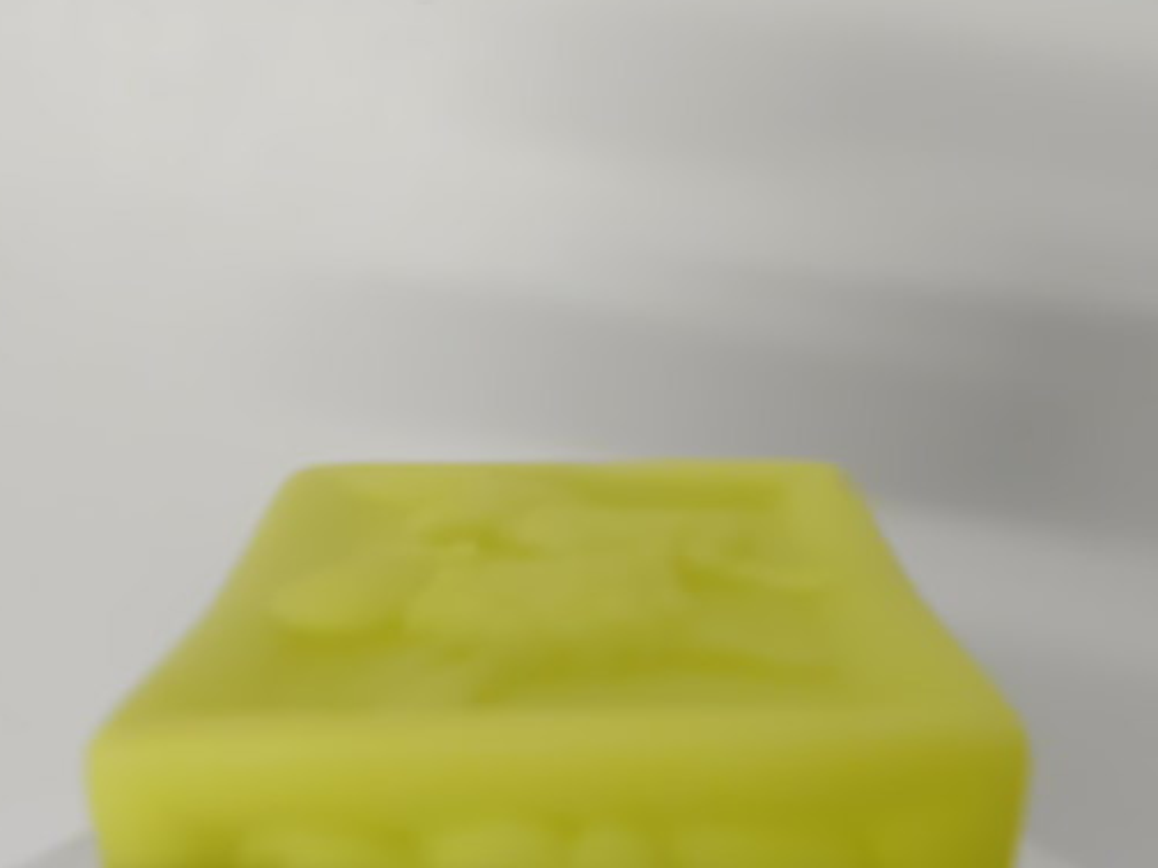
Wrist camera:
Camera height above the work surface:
34.0 centimetres
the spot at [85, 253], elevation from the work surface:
0.0 centimetres
